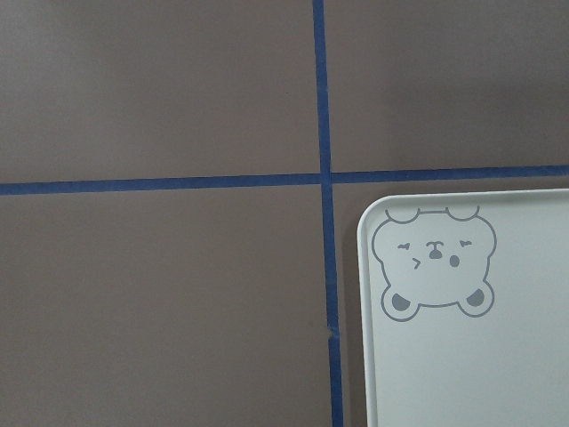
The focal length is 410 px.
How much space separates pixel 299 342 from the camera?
35.9cm

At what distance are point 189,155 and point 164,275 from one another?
10.7 centimetres

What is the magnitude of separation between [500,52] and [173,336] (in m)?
0.39

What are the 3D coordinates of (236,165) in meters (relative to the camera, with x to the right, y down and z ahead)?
(-0.043, -0.044, 0.366)

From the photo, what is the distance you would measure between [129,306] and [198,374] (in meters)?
0.08

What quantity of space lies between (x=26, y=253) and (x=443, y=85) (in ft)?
1.30

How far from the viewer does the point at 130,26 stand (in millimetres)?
370

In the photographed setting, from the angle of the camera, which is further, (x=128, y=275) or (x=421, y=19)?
(x=421, y=19)

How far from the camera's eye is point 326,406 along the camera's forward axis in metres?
0.36

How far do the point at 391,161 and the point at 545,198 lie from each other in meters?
0.14

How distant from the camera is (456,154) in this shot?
1.232 ft

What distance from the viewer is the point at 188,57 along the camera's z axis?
0.37 m

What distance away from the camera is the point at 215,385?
354 millimetres

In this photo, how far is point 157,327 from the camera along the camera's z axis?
35.5 centimetres

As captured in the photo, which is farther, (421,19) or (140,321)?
(421,19)

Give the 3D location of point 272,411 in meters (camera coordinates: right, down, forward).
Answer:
(-0.011, 0.168, 0.355)

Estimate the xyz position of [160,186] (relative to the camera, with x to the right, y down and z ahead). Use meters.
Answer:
(-0.109, -0.026, 0.363)

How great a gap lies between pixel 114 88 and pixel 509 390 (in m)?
0.44

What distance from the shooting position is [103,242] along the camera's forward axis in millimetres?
357

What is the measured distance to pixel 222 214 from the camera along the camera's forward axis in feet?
1.19
